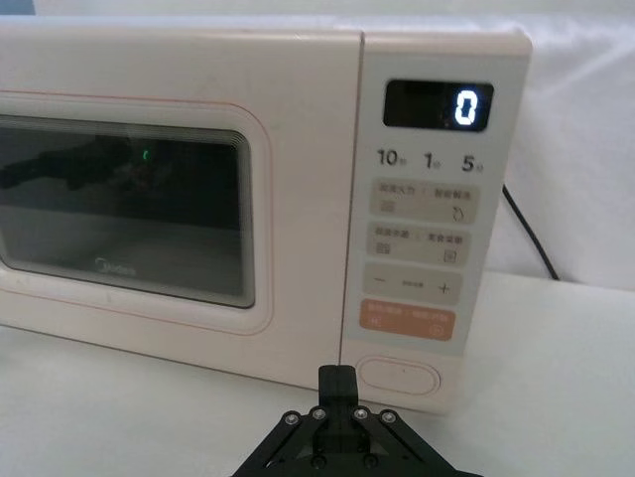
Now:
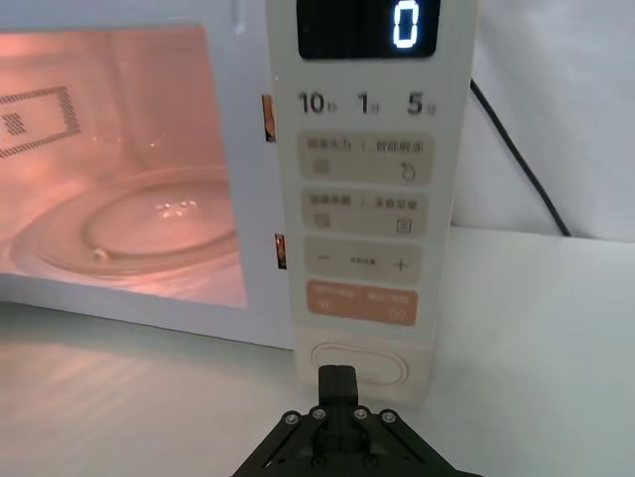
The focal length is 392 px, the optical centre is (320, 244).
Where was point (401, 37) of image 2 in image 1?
[462, 116]
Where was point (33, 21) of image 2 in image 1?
[168, 80]
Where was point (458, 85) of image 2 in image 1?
[501, 153]
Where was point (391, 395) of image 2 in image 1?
[424, 403]
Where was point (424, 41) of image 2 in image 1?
[479, 120]
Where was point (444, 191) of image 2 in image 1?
[484, 230]
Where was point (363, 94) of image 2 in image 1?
[429, 154]
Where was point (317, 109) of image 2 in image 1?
[391, 162]
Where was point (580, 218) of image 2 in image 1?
[570, 265]
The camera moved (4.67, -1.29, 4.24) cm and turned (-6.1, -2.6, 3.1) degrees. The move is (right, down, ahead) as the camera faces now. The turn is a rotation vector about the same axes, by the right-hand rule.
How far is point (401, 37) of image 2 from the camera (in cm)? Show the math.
In image 1: (462, 116)
Lens distortion: small
With the camera's turn undone = (462, 116) rotated by (6.1, 2.6, -3.1) degrees = (480, 57)
Disparity in x = 480 − 401 = 79 px
Pixels from centre = 480 − 320 = 160 px
Depth = (focal length × move right − pixels from centre × move ahead) ÷ disparity = (392 × 4.67 − 160 × 4.24) ÷ 79 = (1830.64 − 678.4) ÷ 79 = 1152.24 ÷ 79 = 14.6 cm
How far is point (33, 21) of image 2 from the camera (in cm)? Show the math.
In image 1: (168, 80)
Lens distortion: small
With the camera's turn undone = (168, 80) rotated by (6.1, 2.6, -3.1) degrees = (171, 40)
Disparity in x = 171 − 33 = 138 px
Pixels from centre = 171 − 320 = -149 px
Depth = (focal length × move right − pixels from centre × move ahead) ÷ disparity = (392 × 4.67 − (-149) × 4.24) ÷ 138 = (1830.64 − (-631.76)) ÷ 138 = 2462.4 ÷ 138 = 17.8 cm
